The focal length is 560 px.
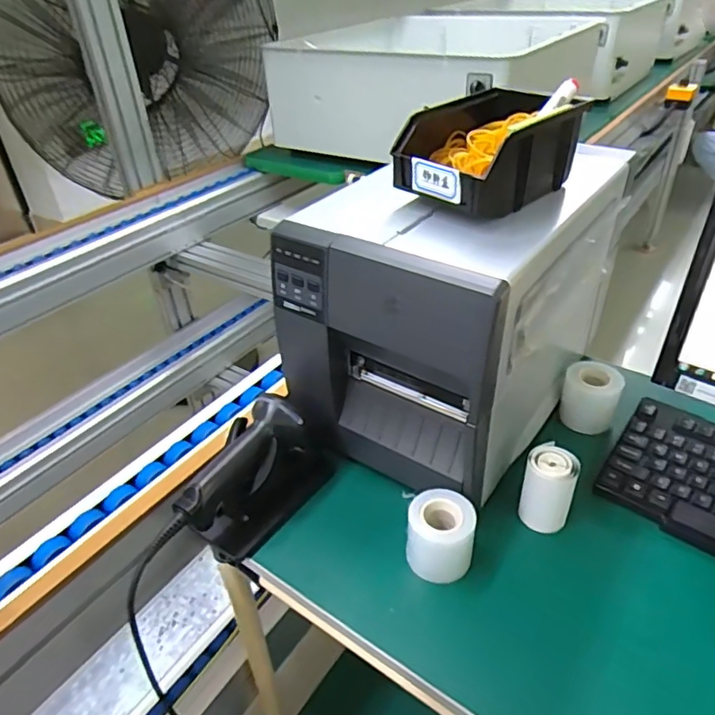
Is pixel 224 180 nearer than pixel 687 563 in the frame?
No

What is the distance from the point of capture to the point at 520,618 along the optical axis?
500mm

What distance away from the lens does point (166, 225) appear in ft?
3.898

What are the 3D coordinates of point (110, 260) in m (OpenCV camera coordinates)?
(-0.482, -0.189, 1.101)

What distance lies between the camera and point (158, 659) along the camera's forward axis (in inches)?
31.34

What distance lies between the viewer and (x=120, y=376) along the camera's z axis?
1.292 m

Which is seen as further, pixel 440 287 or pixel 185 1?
pixel 185 1

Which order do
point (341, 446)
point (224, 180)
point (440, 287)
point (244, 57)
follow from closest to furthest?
point (440, 287) → point (341, 446) → point (224, 180) → point (244, 57)

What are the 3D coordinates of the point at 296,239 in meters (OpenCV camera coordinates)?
(-0.055, -0.106, 0.507)

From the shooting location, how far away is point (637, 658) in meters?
0.468

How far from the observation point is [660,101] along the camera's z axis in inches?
70.51

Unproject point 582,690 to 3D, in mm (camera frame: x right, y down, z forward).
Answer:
(182, 271, 458)

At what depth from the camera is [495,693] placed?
1.558 feet

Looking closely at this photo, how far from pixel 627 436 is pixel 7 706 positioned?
0.629m

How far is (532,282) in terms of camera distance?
0.459 metres

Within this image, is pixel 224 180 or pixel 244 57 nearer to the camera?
pixel 224 180

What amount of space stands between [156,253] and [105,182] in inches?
19.15

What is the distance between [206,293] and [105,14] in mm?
696

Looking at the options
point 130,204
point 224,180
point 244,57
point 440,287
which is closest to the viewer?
point 440,287

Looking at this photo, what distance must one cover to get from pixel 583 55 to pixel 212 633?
1451mm

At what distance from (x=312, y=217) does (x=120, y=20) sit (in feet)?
2.960

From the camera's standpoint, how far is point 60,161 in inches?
54.63

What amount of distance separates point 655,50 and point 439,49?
81.0 cm
